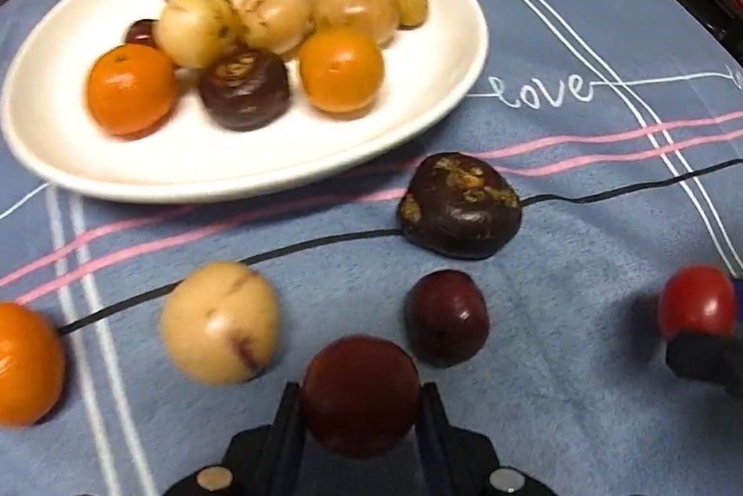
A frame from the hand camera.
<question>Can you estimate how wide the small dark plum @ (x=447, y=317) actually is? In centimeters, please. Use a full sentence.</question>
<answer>The breadth of the small dark plum @ (x=447, y=317) is about 2.9 cm.</answer>
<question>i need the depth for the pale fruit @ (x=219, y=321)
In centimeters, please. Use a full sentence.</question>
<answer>The camera is separated from the pale fruit @ (x=219, y=321) by 13.0 cm.</answer>
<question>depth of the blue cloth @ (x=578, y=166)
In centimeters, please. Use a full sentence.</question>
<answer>In this image, the depth of the blue cloth @ (x=578, y=166) is roughly 19.6 cm.</answer>
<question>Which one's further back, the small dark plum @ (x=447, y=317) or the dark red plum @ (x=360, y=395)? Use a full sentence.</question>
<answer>Of the two, the small dark plum @ (x=447, y=317) and the dark red plum @ (x=360, y=395), the farther is the small dark plum.</answer>
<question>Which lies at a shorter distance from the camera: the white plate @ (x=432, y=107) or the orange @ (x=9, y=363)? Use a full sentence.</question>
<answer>Measured from the camera, the closer of the white plate @ (x=432, y=107) and the orange @ (x=9, y=363) is the orange.</answer>
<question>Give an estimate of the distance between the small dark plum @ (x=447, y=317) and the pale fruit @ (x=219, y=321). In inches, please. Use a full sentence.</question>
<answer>In the real scene, the small dark plum @ (x=447, y=317) and the pale fruit @ (x=219, y=321) are separated by 2.8 in, point to point.</answer>
